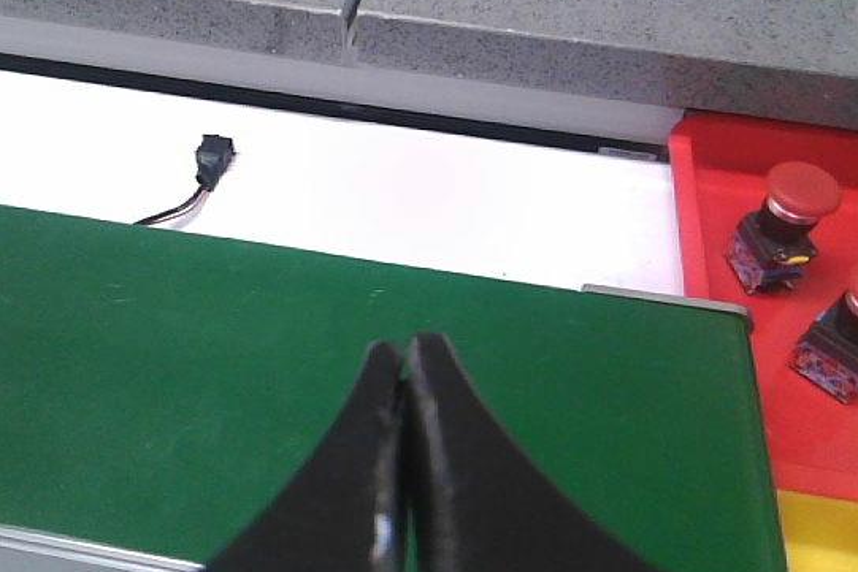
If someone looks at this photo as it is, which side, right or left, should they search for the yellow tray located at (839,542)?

right

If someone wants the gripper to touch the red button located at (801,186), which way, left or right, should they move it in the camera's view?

right

